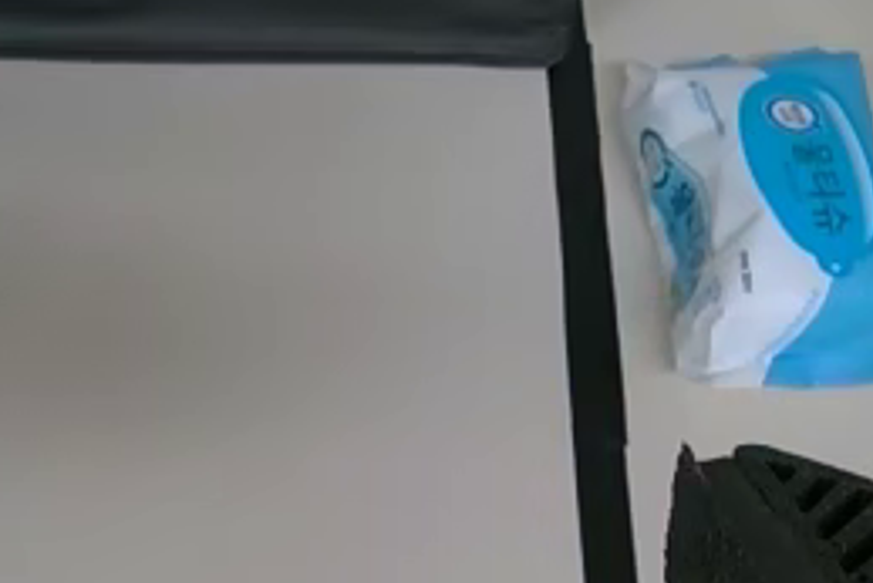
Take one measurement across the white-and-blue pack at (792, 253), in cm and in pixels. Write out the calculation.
Physical size ≈ 12.0 cm
Endpoints: (753, 61), (819, 384)
Apparent size = sqrt((819 - 753)^2 + (384 - 61)^2) = 330 px
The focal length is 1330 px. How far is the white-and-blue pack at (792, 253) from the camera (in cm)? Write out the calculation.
Depth = focal length * physical size / apparent size = 1330 * 12.0 / 330 = 48.4 cm
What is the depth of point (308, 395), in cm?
47.6
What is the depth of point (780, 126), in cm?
46.3
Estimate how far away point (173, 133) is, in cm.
52.5
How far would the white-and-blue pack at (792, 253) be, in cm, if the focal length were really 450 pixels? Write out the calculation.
Depth = focal length * physical size / apparent size = 450 * 12.0 / 330 = 16.4 cm
